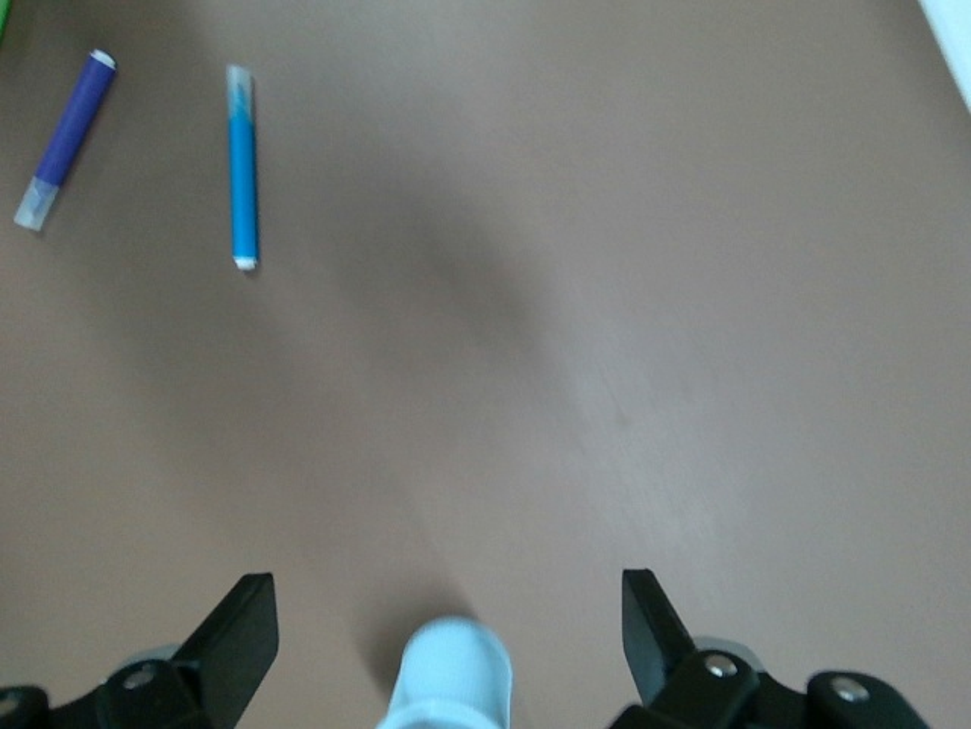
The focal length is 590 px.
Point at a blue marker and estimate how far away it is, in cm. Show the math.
Location: (245, 169)
Opposite edges: (239, 67), (245, 270)
Size in pixels = sqrt((245 - 239)^2 + (270 - 67)^2) = 203 px
Real size: about 13.8 cm
Depth = focal length * real size / size in pixels = 590 * 13.8 / 203 = 40.1 cm
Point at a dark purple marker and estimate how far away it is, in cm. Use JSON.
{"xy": [65, 140], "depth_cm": 40.0}
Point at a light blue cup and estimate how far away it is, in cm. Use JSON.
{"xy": [448, 675], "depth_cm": 35.9}
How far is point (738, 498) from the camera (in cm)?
39.9
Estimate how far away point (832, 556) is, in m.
0.398
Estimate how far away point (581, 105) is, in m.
0.385
